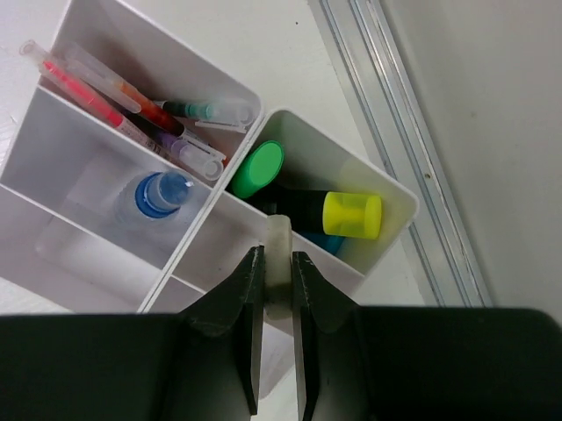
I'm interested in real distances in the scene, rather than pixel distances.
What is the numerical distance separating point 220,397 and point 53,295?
0.189m

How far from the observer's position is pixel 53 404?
0.095 feet

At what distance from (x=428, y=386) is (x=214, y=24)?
31.7 cm

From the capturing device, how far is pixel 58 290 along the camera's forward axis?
214 millimetres

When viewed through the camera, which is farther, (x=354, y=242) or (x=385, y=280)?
(x=385, y=280)

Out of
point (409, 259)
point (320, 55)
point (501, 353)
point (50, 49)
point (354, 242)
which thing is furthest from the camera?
point (409, 259)

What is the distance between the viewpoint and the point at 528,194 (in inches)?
13.00

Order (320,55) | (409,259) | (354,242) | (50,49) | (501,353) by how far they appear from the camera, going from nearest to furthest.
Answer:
1. (501,353)
2. (50,49)
3. (354,242)
4. (320,55)
5. (409,259)

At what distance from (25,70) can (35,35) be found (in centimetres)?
2.8

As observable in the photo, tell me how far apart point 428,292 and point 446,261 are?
0.040 meters

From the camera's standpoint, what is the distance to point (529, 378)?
0.097ft

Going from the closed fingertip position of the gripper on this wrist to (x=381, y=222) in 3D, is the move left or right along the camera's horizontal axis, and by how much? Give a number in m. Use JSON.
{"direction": "right", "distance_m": 0.060}

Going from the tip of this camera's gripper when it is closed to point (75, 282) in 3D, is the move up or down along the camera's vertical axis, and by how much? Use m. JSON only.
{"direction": "down", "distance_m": 0.032}

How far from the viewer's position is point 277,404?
0.296 m

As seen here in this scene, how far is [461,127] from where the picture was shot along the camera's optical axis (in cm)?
36.3

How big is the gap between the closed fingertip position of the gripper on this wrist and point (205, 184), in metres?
0.055

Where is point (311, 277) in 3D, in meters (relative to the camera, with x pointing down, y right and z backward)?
(0.021, 0.010, -0.108)

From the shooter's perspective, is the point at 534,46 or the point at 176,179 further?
the point at 534,46

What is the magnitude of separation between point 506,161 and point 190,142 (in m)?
0.308

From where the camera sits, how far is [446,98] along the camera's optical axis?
0.364 meters

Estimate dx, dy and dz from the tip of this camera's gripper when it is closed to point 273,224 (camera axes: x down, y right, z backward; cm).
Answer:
(-1.4, -0.2, -0.5)

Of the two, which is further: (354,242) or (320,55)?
(320,55)

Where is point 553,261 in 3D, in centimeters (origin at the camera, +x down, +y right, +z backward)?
(5.2, 27.2, -33.7)

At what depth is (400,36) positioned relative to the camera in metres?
0.373

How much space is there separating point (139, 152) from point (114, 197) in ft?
0.346

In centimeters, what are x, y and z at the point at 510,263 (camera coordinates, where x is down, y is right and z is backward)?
(6.1, 25.8, -38.0)

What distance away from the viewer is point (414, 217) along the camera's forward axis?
179mm
